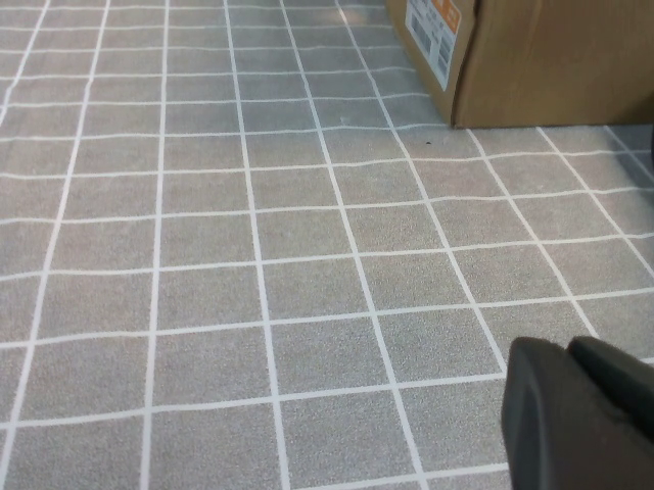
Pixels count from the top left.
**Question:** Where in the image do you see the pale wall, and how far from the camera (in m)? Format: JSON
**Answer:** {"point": null, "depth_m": null}

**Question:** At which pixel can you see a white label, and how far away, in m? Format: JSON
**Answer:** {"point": [434, 37], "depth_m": 0.414}

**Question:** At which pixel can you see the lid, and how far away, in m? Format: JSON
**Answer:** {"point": null, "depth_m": null}

